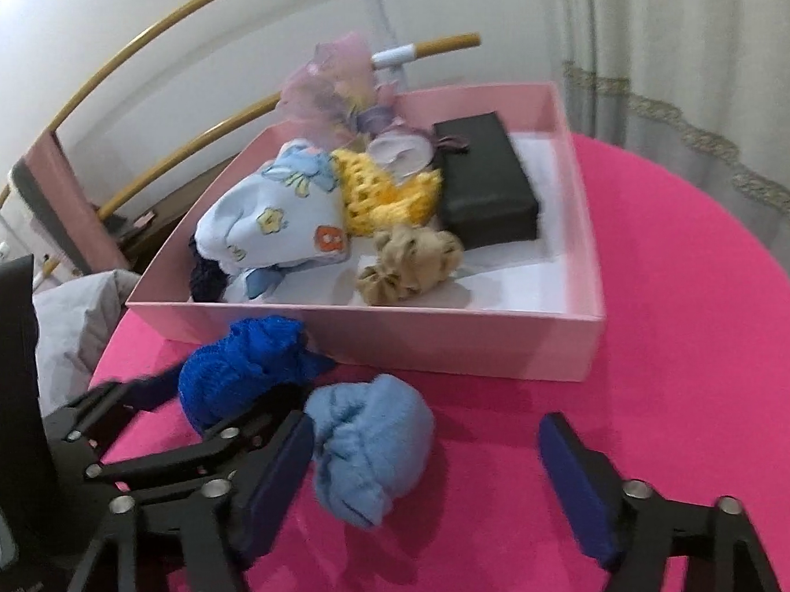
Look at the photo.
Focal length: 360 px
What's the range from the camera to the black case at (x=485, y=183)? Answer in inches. 7.5 in
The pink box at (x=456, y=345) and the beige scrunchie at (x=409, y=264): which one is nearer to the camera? The pink box
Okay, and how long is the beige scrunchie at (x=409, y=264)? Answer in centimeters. 5.6 cm
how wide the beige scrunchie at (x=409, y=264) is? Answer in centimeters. 3.6 cm
